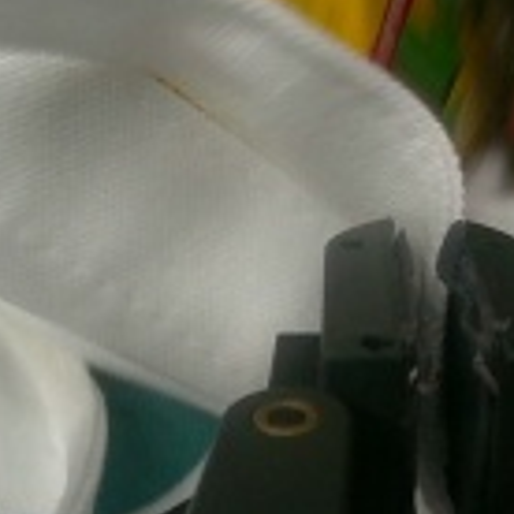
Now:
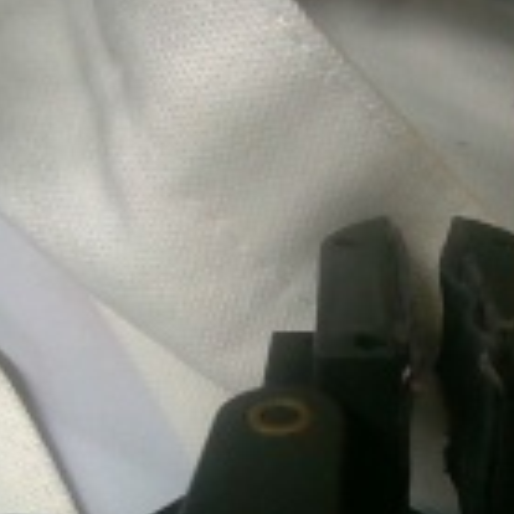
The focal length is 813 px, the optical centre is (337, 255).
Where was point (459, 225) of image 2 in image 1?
on the gripper
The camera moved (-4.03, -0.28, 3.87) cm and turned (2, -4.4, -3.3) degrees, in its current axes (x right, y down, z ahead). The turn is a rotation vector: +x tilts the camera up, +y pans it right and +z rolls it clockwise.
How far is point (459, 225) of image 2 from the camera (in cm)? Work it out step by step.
Match in image 1: it moves with the camera, so can't triangulate
Depth ≈ 9.6 cm
